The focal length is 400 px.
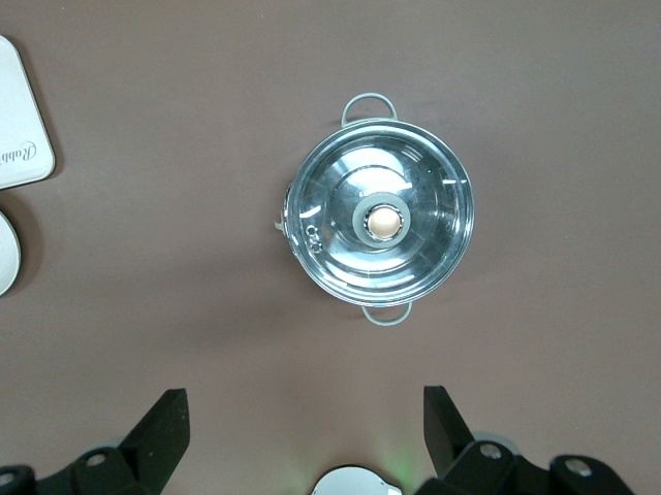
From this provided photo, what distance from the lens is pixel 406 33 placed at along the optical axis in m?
0.593

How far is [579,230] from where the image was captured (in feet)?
2.096

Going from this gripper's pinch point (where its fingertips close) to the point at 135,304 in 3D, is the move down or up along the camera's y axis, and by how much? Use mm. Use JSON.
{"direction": "down", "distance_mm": 35}

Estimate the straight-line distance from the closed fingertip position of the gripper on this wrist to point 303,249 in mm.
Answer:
374

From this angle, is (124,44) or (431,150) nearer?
(431,150)

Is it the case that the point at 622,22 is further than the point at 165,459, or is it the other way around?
the point at 622,22

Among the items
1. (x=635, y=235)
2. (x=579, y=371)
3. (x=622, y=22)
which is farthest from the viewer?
(x=579, y=371)

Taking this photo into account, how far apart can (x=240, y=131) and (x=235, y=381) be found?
422 mm

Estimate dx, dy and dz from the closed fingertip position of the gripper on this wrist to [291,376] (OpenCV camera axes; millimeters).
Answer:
(-61, 162, 529)

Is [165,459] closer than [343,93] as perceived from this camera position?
Yes

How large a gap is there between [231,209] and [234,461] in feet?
1.502

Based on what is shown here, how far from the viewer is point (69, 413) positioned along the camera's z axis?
27.99 inches

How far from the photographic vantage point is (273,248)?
654mm

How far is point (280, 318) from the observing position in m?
0.675

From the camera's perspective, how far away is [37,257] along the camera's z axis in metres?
0.662

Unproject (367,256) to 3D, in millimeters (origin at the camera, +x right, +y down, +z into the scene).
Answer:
(52, 11, 608)

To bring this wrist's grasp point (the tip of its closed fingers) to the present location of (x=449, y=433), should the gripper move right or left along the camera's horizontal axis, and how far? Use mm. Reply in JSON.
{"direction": "right", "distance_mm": 45}

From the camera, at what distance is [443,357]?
681 millimetres

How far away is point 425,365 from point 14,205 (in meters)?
0.732

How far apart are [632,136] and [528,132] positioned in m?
0.161

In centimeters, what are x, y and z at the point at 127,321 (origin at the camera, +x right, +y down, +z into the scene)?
(-35.2, 12.4, 68.0)

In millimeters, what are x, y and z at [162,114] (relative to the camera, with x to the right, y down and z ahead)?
(-266, -210, 620)

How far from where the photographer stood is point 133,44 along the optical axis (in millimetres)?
602

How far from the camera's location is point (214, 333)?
681mm

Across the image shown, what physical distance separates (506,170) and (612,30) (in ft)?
0.814

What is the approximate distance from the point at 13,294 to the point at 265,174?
48.1 centimetres

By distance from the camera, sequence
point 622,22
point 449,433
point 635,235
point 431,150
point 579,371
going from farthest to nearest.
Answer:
1. point 579,371
2. point 635,235
3. point 622,22
4. point 431,150
5. point 449,433
